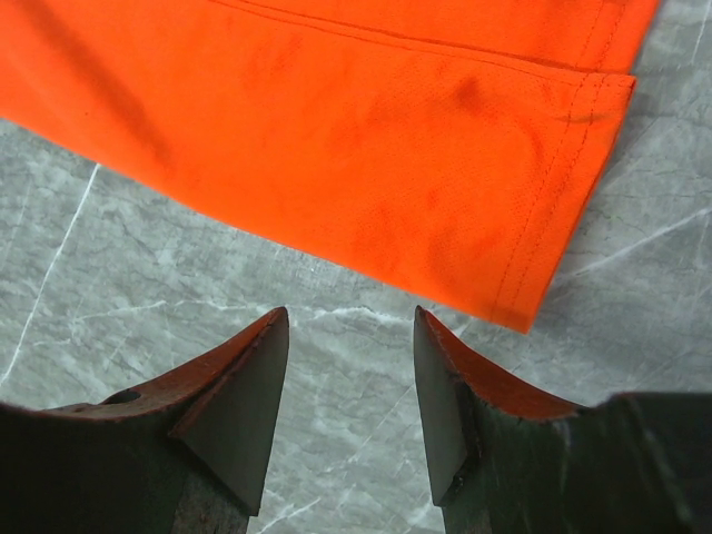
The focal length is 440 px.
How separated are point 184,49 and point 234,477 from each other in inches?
7.91

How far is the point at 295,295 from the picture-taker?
23.0cm

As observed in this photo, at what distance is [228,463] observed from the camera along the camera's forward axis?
8.7 centimetres

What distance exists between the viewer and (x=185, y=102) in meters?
0.217

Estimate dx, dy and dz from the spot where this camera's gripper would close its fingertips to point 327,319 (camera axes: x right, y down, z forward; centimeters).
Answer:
(-1.4, 1.0, 7.7)

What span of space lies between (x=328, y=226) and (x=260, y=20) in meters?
0.095

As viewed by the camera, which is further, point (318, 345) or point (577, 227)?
point (318, 345)

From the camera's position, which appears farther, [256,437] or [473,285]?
[473,285]

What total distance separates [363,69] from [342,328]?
0.400ft

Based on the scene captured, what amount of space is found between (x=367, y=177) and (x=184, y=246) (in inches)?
4.89

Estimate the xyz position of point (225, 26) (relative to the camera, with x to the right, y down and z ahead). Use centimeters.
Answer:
(-6.4, -11.0, 19.9)

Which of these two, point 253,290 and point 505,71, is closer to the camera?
point 505,71

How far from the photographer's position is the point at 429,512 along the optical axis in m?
0.232

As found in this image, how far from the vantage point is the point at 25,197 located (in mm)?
294

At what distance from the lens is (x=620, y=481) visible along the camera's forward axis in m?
0.034

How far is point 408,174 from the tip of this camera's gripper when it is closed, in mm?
70

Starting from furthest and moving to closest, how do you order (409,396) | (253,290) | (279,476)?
(279,476)
(253,290)
(409,396)

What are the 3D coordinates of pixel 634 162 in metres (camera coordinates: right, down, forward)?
(0.100, -0.038, 0.160)

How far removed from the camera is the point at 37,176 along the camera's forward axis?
28.4cm

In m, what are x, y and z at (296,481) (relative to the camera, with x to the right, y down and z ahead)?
(-0.041, 0.130, 0.262)

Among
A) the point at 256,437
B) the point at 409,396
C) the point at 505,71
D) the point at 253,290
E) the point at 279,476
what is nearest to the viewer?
the point at 256,437

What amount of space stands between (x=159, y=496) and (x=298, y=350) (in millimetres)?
176

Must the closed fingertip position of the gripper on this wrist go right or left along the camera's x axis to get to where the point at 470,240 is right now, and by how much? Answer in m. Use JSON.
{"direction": "right", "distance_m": 0.049}

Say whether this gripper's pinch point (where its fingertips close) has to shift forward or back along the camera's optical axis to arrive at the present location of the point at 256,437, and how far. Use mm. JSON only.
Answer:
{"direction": "back", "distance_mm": 42}

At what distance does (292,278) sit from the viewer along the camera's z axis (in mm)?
228

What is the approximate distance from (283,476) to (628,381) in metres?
0.198

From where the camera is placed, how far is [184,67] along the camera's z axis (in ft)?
0.698
